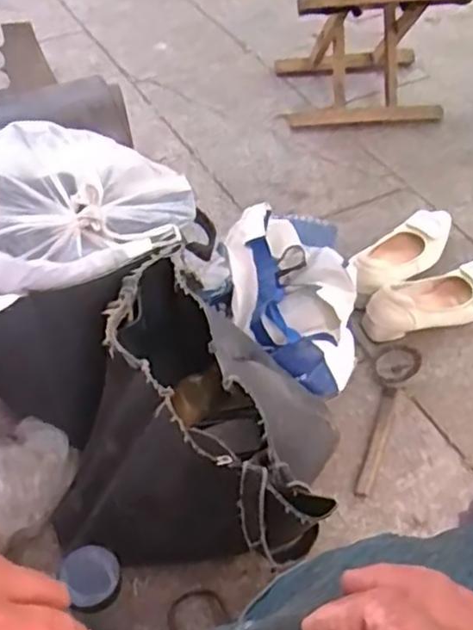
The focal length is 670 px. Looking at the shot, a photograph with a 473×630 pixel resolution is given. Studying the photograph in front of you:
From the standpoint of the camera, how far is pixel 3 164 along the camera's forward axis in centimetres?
71.7

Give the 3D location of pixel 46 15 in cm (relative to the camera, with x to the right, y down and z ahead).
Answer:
(-40.2, -63.2, 144.3)

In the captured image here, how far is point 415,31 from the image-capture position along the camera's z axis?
4.579 ft

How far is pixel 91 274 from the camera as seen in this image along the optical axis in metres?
0.691

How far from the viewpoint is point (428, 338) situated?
92.4cm

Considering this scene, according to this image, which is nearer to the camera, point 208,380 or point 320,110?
point 208,380

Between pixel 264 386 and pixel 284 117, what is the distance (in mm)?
744

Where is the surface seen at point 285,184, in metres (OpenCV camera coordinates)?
(0.083, -0.220, 1.147)

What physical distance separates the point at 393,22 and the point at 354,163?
26.1 cm

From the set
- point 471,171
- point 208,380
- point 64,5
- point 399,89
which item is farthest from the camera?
point 64,5

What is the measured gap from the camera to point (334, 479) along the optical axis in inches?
30.51

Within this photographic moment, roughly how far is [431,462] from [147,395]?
391mm

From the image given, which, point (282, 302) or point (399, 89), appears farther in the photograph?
point (399, 89)

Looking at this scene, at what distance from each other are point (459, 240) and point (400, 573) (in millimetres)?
848

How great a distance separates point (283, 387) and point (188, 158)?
597mm

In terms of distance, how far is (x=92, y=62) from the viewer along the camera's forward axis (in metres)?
1.338

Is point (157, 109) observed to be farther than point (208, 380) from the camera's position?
Yes

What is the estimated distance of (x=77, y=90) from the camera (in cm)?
104.5

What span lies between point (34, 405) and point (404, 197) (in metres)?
0.699

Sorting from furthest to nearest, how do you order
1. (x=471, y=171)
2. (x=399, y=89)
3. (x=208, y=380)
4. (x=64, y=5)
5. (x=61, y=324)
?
(x=64, y=5), (x=399, y=89), (x=471, y=171), (x=208, y=380), (x=61, y=324)

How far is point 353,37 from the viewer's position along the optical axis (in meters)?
1.381

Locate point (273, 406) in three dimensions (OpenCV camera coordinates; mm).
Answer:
(36, 89, 645)

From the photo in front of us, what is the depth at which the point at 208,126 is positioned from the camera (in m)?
1.251
